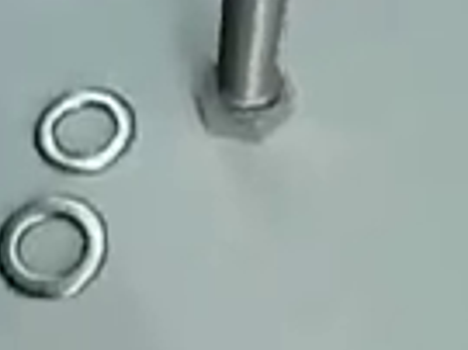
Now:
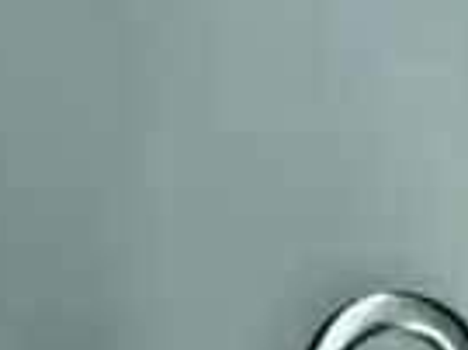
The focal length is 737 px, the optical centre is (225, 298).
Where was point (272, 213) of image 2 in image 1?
[10, 83]
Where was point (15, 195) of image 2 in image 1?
out of view
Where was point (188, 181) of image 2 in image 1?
out of view
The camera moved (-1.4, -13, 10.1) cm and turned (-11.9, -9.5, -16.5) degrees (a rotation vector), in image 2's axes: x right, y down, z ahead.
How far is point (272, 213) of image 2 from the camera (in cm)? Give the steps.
Same point in image 1: (10, 83)
Lens distortion: too large to triangulate
Estimated depth: about 14.4 cm
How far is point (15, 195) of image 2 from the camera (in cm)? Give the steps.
Same point in image 1: out of view, so can't triangulate
Estimated depth: about 14.6 cm
